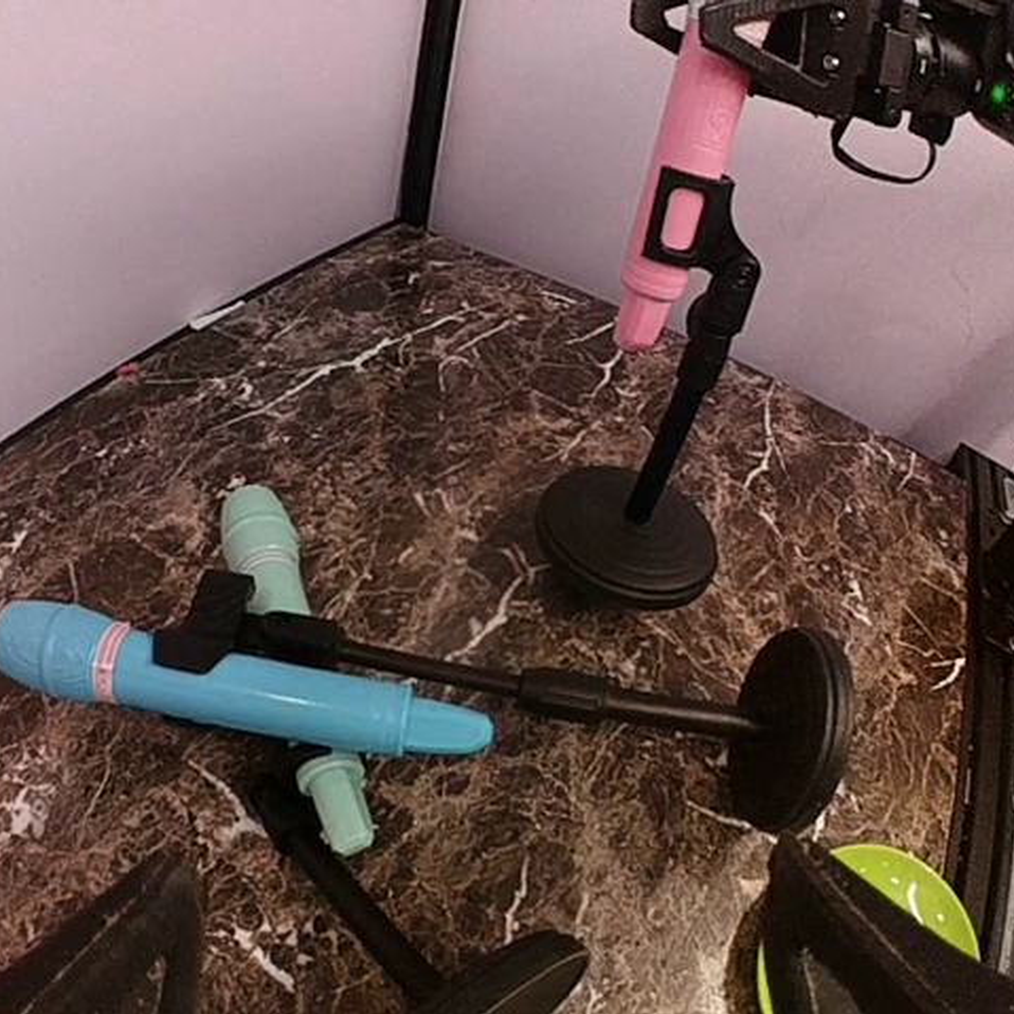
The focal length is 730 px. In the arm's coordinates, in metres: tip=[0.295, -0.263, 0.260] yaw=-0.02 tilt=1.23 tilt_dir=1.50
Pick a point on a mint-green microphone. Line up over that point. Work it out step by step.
Mint-green microphone: at (261, 540)
Spot straight below the gripper: below the picture
Error right in the picture ≈ -0.092 m
Error up in the picture ≈ 0.247 m
Picture right, in the arm's axes = (cos(yaw), sin(yaw)) = (cos(-0.02), sin(-0.02)) = (1.000, -0.020)
Picture up, in the arm's axes = (-sin(yaw), cos(yaw)) = (0.020, 1.000)
Move = error right × picture right + error up × picture up = -0.092 × (1.000, -0.020) + 0.247 × (0.020, 1.000) = (-0.087, 0.249) m
New position = tip + move = (0.295, -0.263) + (-0.087, 0.249) = (0.208, -0.014) m
Distance to move = √((-0.087)² + 0.249²) = 0.264 m
Already lined up (within 0.02 m)? 0.264 ≥ 0.02, so no
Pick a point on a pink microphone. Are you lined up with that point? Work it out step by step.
Pink microphone: at (708, 94)
Spot straight below the gripper: below the picture
Error right in the picture ≈ 0.091 m
Error up in the picture ≈ 0.283 m
Picture right, in the arm's axes = (cos(yaw), sin(yaw)) = (cos(-0.02), sin(-0.02)) = (1.000, -0.020)
Picture up, in the arm's axes = (-sin(yaw), cos(yaw)) = (0.020, 1.000)
Move = error right × picture right + error up × picture up = 0.091 × (1.000, -0.020) + 0.283 × (0.020, 1.000) = (0.097, 0.281) m
New position = tip + move = (0.295, -0.263) + (0.097, 0.281) = (0.392, 0.018) m
Distance to move = √(0.097² + 0.281²) = 0.297 m
Lined up (within 0.02 m)? 0.297 ≥ 0.02, so no
